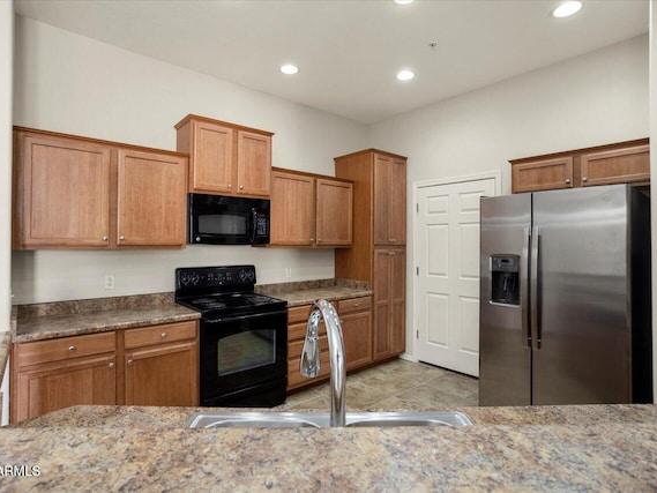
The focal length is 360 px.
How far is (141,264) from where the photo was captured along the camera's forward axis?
302 cm

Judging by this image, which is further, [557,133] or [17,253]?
[557,133]

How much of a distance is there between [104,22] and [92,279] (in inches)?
74.4

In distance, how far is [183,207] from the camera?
2912mm

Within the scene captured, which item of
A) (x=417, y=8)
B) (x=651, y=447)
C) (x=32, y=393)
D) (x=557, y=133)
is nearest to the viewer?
(x=651, y=447)

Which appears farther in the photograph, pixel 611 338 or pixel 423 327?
pixel 423 327

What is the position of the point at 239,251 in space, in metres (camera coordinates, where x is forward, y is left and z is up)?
(3.62, 0.89, -0.05)

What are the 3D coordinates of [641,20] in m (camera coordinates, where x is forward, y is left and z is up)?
(2.56, -2.22, 1.60)

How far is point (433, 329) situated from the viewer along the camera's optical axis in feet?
13.4

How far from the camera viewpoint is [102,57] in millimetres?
2849

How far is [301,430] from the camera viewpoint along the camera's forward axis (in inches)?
25.5

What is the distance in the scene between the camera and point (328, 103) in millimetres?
4121

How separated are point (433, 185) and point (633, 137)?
5.74 ft

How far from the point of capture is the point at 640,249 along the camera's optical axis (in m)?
2.35

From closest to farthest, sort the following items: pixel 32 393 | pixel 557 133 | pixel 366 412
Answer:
pixel 366 412
pixel 32 393
pixel 557 133

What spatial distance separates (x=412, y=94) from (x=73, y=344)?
3690 millimetres

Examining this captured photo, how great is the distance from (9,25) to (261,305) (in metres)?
2.28

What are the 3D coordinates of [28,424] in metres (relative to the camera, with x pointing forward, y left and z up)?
(1.00, 0.84, -0.50)

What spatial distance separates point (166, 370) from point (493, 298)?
2465 millimetres

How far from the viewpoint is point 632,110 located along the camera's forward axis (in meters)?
2.80

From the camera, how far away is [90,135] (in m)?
2.80

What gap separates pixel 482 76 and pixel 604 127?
113 centimetres
